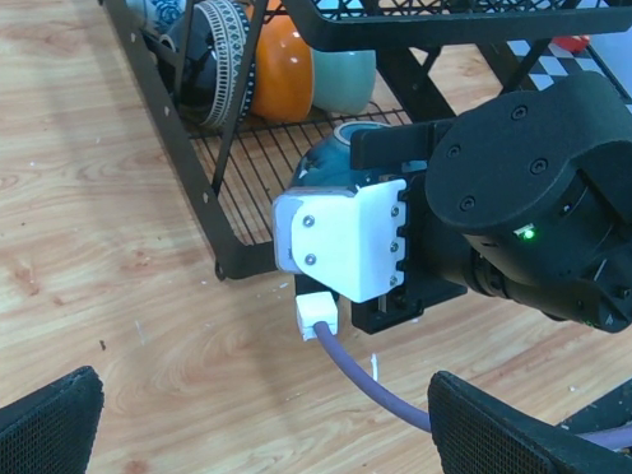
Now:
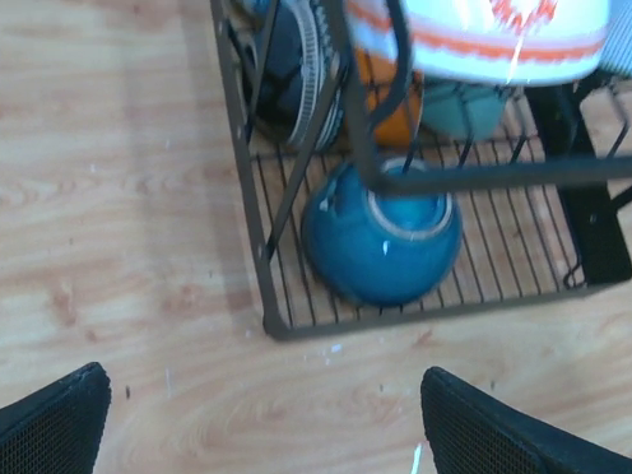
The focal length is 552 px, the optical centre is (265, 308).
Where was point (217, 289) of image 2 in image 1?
[168, 250]
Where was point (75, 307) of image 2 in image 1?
[37, 279]
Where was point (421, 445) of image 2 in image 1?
[375, 353]
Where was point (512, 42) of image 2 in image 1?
out of view
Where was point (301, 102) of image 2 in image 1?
[217, 77]
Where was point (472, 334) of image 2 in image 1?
hidden
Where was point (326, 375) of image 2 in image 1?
[281, 307]
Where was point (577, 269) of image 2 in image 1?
hidden
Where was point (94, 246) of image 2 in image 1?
[46, 226]
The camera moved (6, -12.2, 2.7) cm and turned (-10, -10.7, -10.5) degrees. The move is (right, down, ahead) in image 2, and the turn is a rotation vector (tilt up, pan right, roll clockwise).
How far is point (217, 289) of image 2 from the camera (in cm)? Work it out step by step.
In image 1: (168, 250)
Lens distortion: small
With the camera's turn undone = (168, 250) rotated by (10, 10.7, 10.5) degrees = (292, 144)
Shift in y = 144 - 289 = -145 px
Pixels from centre = 144 - 308 = -164 px
Depth = (focal length * move down - pixels from centre * move ahead) / shift = (552 * (-12.2) - (-164) * 2.7) / (-145) = (-6734.4 - (-442.8)) / (-145) = -6291.6 / (-145) = 43.4 cm
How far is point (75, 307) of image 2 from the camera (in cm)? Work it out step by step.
In image 1: (37, 279)
Lens distortion: small
With the camera's turn undone = (37, 279) rotated by (10, 10.7, 10.5) degrees = (162, 154)
Shift in y = 154 - 307 = -153 px
Pixels from centre = 154 - 308 = -154 px
Depth = (focal length * move down - pixels from centre * move ahead) / shift = (552 * (-12.2) - (-154) * 2.7) / (-153) = (-6734.4 - (-415.8)) / (-153) = -6318.6 / (-153) = 41.3 cm
